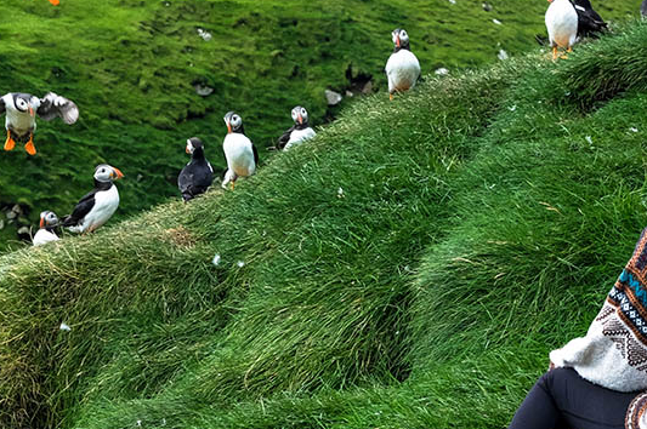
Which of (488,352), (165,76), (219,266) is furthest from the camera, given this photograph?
(165,76)

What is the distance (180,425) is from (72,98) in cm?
1690

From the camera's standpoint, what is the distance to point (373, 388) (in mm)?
6060

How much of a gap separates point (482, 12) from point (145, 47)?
388 inches

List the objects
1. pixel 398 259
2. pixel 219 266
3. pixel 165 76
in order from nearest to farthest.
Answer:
pixel 398 259
pixel 219 266
pixel 165 76

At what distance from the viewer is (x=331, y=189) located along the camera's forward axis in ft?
27.0

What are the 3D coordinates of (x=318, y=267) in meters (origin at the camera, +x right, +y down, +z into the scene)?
(-0.04, 0.35, 7.43)

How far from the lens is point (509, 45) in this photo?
2821 cm

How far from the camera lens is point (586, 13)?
10.2m

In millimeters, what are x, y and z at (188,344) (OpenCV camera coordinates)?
(-970, 939, 7904)

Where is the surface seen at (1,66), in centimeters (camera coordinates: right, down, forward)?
(-680, -313, 2254)

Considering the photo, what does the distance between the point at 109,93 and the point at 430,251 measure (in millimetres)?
17561

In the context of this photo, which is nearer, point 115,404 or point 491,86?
point 115,404

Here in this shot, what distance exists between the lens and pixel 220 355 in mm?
7303

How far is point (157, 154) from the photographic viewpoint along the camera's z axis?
2179 cm

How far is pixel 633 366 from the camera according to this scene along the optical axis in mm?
3628

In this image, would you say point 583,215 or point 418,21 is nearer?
point 583,215

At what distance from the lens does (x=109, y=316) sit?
8282mm

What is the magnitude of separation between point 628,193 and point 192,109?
711 inches

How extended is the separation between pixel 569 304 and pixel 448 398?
1032 millimetres

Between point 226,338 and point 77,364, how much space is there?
136cm

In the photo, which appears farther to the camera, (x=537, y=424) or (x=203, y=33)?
(x=203, y=33)

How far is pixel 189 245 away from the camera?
8.89 m
